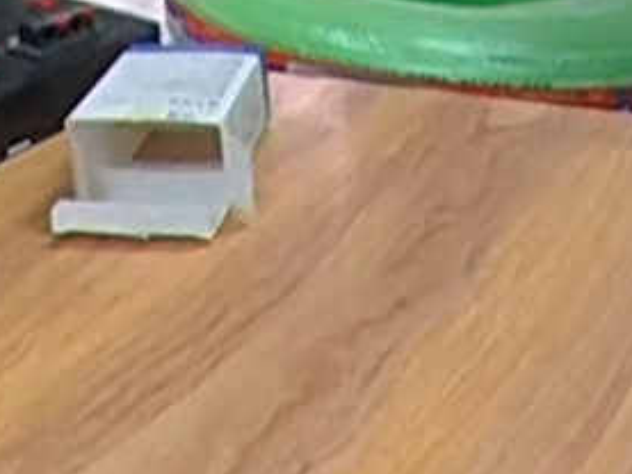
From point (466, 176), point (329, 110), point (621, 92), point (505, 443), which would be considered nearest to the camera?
point (505, 443)

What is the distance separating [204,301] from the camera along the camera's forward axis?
0.605 meters

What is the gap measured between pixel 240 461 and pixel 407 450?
6.2 cm

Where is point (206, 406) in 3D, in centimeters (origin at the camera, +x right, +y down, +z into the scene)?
(-4.3, 6.7, 51.5)

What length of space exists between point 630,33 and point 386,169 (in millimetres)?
428

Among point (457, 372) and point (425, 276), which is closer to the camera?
point (457, 372)

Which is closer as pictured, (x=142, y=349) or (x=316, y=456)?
(x=316, y=456)

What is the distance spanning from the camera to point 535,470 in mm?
466

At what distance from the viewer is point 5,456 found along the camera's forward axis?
496 mm

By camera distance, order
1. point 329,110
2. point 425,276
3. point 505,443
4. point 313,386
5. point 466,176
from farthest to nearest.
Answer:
point 329,110 > point 466,176 > point 425,276 > point 313,386 > point 505,443

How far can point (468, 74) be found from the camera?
3.244 ft

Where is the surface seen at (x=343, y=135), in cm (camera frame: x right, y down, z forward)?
(1.7, -6.2, 79.3)

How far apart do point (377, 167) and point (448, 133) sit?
6.9 cm

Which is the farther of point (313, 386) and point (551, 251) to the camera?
point (551, 251)

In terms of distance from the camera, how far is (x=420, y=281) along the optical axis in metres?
0.605

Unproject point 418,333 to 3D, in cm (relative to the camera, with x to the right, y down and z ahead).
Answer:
(4.5, 4.3, 56.5)

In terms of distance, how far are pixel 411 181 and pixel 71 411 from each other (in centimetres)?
27.3

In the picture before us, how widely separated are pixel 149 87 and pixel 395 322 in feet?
0.787

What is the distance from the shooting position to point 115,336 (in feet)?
1.907

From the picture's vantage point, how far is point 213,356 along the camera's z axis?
0.558m

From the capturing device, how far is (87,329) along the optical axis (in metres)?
0.590

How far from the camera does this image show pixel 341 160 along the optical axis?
2.496ft

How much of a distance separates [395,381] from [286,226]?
171 millimetres
